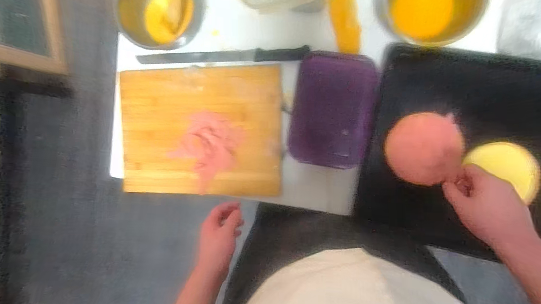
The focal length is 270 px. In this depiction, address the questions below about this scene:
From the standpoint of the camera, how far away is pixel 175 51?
2.098 feet

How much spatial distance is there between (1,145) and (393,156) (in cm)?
207.4

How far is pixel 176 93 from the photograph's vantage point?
0.638m

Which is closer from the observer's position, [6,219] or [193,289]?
[193,289]

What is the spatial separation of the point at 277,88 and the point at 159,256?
1.893 m

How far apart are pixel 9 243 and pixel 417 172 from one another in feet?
7.968

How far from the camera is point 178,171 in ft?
2.155

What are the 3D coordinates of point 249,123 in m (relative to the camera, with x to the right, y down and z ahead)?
(-0.048, -0.065, 0.615)

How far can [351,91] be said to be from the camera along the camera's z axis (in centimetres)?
50.2

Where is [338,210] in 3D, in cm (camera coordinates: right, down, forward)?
(15.3, 13.2, 60.1)

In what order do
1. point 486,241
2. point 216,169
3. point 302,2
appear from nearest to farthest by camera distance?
point 486,241 → point 302,2 → point 216,169

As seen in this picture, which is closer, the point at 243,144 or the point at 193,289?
the point at 193,289

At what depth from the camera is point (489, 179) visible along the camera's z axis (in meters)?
0.422

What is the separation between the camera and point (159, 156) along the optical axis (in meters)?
0.657

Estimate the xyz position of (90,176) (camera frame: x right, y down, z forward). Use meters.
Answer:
(-1.218, 0.167, 1.803)

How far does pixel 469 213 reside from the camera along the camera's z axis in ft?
1.381

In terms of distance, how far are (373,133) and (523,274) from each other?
332 mm

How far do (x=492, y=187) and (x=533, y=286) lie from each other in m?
0.137

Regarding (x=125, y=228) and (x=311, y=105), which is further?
(x=125, y=228)

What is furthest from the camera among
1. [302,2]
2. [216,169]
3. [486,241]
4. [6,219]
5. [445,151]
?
[6,219]

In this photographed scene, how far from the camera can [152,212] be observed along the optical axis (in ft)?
6.087

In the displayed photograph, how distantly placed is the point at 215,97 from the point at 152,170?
245 mm

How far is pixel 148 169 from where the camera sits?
2.170ft
